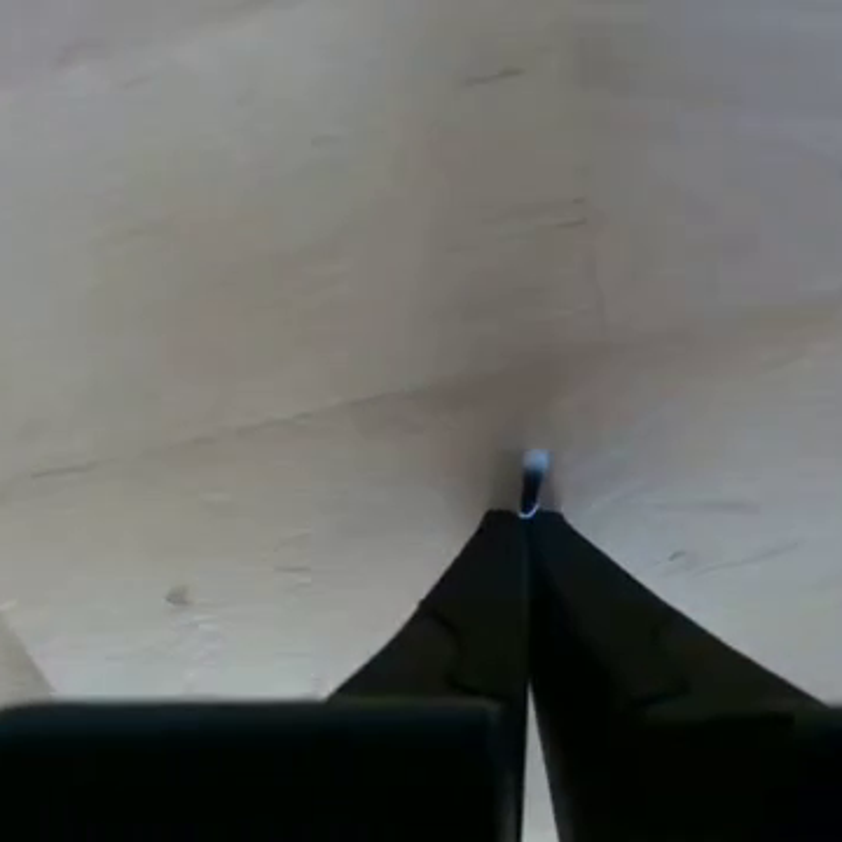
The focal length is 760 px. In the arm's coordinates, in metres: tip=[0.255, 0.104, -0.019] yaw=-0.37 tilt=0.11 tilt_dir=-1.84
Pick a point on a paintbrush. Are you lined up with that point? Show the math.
Paintbrush: at (534, 487)
Going straight down, the gripper lands at: (530, 544)
Error right in the picture ≈ -0.001 m
Error up in the picture ≈ 0.010 m
Picture right, in the arm's axes = (cos(yaw), sin(yaw)) = (cos(-0.37), sin(-0.37)) = (0.932, -0.362)
Picture up, in the arm's axes = (-sin(yaw), cos(yaw)) = (0.362, 0.932)
Move = error right · picture right + error up · picture up = -0.001 · (0.932, -0.362) + 0.010 · (0.362, 0.932) = (0.003, 0.010) m
Goal = tip + move = (0.255, 0.104) + (0.003, 0.010) = (0.258, 0.114) m
Length of the move = √(0.003² + 0.010²) = 0.010 m
Lined up (within 0.02 m)? 0.010 < 0.02, so yes
